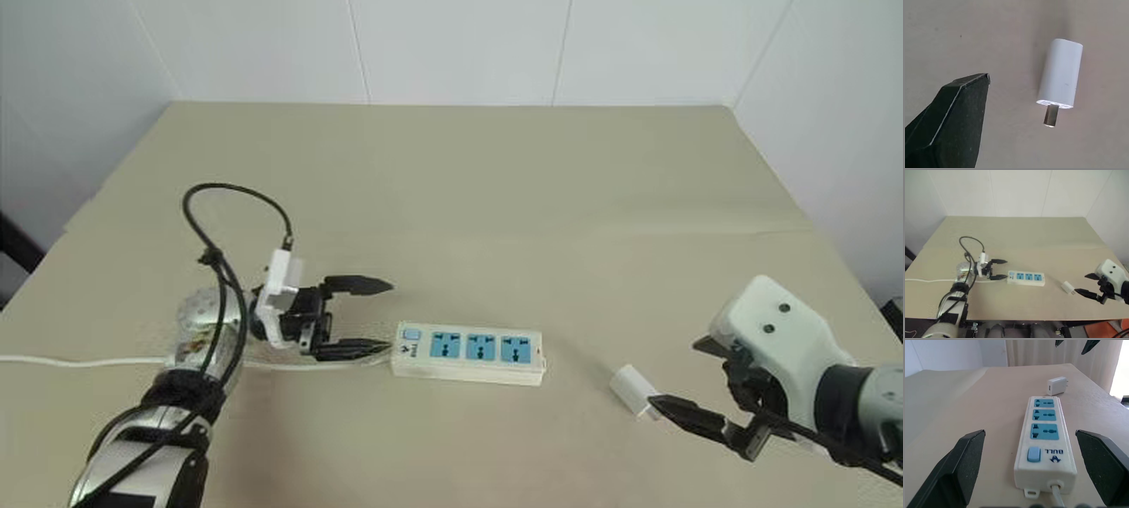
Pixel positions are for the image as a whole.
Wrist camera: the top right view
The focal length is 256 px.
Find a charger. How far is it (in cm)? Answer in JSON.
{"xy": [1060, 73], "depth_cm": 19.5}
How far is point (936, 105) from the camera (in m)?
0.07
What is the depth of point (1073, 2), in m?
0.24
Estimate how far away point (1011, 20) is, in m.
0.23
